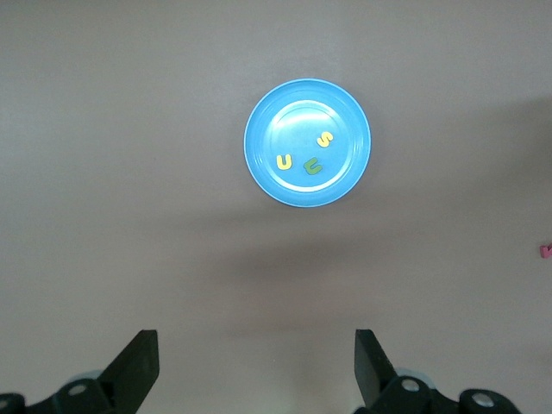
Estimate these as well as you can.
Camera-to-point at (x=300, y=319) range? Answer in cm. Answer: Roughly 60.8 centimetres from the viewpoint.
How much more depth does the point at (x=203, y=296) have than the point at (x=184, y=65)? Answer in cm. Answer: 8.2 centimetres farther.
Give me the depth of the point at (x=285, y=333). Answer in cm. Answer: I'd estimate 61.5 centimetres.
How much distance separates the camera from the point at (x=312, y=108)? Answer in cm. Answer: Looks like 52.4 centimetres.
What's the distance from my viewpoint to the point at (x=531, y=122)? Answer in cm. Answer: The depth is 53.2 centimetres.
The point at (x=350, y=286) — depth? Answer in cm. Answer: 59.4 centimetres.
